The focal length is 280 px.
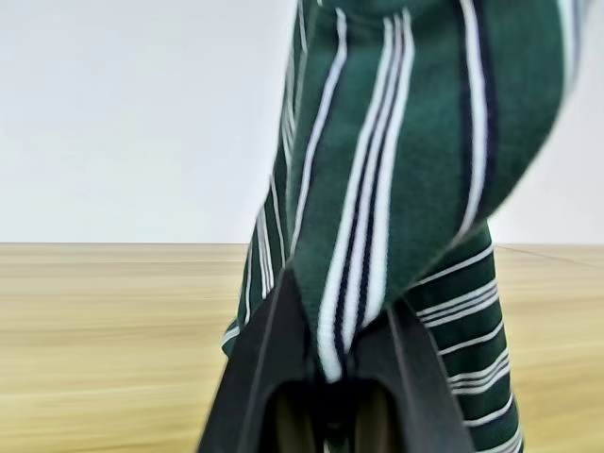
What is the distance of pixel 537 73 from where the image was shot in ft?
0.20

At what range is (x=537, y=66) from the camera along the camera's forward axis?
0.06 meters

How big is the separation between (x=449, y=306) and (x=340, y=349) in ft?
0.16

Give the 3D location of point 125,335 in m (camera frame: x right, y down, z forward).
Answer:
(-0.176, 0.091, 0.276)

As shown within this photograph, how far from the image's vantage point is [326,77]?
0.08 metres

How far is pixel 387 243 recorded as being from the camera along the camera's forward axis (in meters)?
0.06

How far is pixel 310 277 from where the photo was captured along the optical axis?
6.5cm

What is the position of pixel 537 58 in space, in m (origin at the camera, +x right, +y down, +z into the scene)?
(0.049, -0.040, 0.061)

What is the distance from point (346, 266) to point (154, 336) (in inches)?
11.06

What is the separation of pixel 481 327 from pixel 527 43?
7.8 centimetres

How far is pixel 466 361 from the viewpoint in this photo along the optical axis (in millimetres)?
95

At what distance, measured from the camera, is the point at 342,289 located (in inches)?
2.43

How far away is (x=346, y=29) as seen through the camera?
0.253 ft

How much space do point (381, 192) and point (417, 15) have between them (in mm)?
45

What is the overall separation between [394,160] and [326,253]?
0.087 ft

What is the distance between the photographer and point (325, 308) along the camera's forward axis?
0.203ft

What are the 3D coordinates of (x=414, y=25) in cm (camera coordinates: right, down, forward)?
(2.6, -5.3, 7.0)

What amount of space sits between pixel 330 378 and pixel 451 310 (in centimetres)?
5.1
